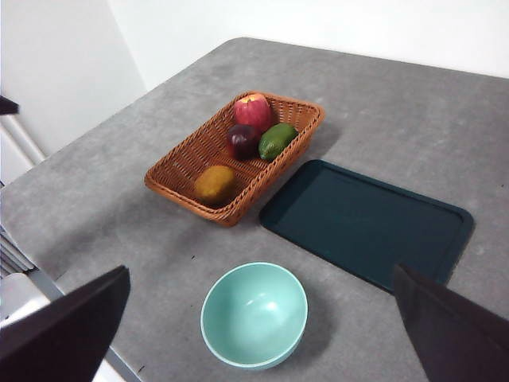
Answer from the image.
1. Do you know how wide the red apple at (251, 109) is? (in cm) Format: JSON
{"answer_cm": 6.4}
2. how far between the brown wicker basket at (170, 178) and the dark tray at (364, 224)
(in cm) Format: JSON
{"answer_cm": 32.5}
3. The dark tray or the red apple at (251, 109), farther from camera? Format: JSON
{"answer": "red apple"}
